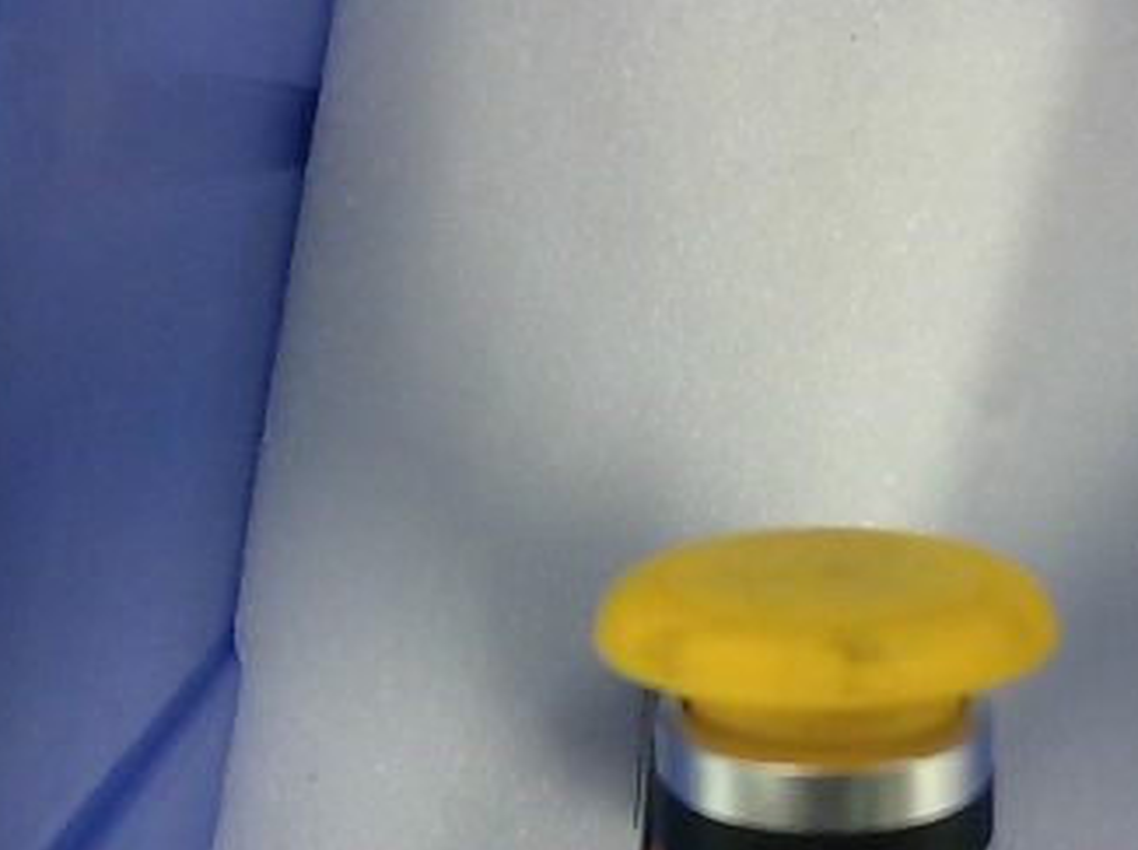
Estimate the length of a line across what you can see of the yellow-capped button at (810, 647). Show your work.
Actual size ~ 4.6 cm
Endpoints: (600, 647), (1052, 647)
Size in the image = 1052 - 600 = 452 px
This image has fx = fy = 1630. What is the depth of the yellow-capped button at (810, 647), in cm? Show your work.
Distance from the camera = focal length * actual size / size in the image = 1630 * 4.6 / 452 = 16.6 cm
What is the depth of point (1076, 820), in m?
0.253
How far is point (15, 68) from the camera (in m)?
0.123
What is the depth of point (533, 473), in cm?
23.8
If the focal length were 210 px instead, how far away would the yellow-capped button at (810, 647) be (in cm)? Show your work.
Distance from the camera = focal length * actual size / size in the image = 210 * 4.6 / 452 = 2.1 cm
